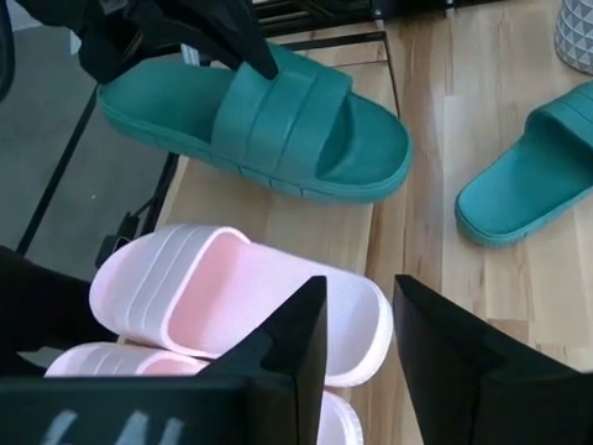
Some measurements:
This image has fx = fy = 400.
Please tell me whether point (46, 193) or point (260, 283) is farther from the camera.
point (46, 193)

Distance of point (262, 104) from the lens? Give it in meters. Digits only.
0.270

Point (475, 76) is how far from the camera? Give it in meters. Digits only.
0.542

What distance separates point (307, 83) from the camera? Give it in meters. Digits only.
0.274

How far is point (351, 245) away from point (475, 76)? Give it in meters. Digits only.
0.299

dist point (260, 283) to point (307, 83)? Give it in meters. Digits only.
0.149

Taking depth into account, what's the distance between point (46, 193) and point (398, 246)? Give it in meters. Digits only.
2.219

